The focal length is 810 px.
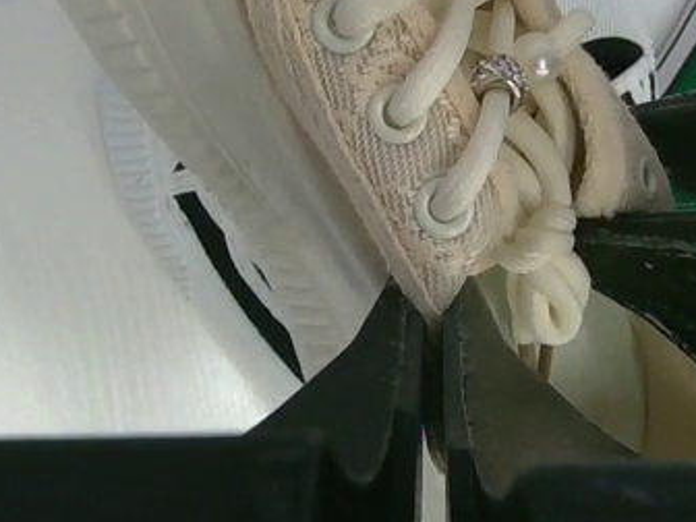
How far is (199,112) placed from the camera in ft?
0.447

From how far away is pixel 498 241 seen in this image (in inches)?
5.29

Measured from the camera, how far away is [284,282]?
0.504 ft

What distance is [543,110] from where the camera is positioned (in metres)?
0.141

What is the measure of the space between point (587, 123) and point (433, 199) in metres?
0.041

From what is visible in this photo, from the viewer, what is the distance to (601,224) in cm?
15.0

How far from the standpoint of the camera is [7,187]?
0.929 feet

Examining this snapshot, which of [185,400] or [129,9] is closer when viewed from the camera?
[129,9]

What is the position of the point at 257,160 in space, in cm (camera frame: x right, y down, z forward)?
(-1.5, -1.7, 13.6)

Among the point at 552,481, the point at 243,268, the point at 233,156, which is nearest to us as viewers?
the point at 552,481

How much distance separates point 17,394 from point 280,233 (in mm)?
186

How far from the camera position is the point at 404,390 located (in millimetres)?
93

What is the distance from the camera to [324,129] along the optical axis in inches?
4.77

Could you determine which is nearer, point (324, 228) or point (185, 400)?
point (324, 228)

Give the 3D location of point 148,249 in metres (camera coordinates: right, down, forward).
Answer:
(-0.073, -0.005, 0.306)

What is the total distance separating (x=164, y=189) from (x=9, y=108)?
2.38 inches

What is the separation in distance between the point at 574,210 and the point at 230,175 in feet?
0.208

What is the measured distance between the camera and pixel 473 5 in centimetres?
12.6

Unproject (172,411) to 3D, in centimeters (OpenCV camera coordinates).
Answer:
(-6.5, 5.6, 32.0)

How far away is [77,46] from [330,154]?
197 millimetres

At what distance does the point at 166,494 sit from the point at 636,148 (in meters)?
0.136

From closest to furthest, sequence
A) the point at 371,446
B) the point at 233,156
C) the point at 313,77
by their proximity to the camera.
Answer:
the point at 371,446 → the point at 313,77 → the point at 233,156

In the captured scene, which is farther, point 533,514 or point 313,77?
point 313,77
